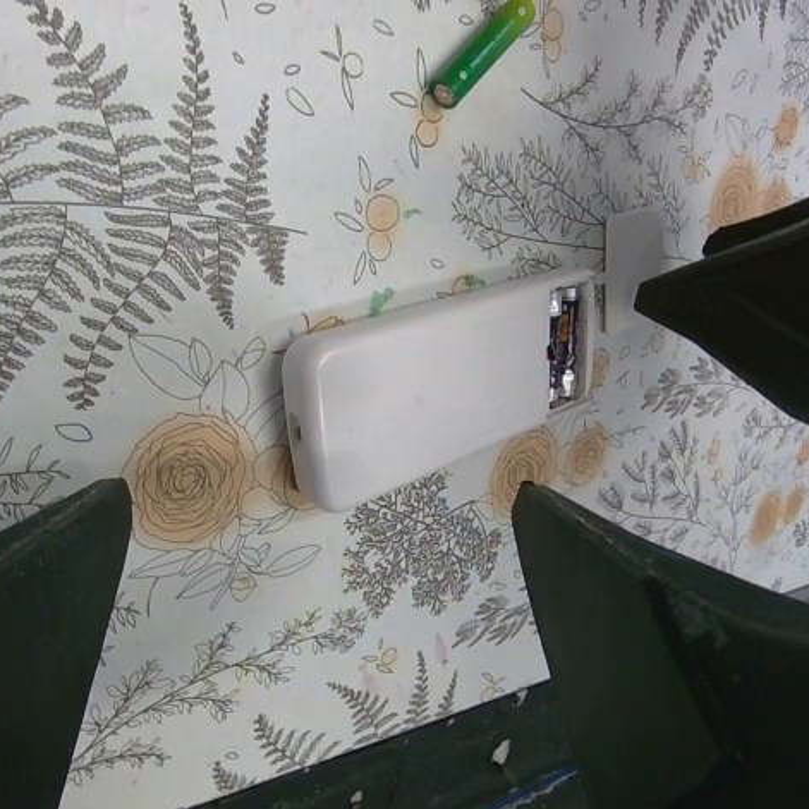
**What's the spacing between the jaw tips and the battery seen at (x=473, y=60), in centimetres?**
14.1

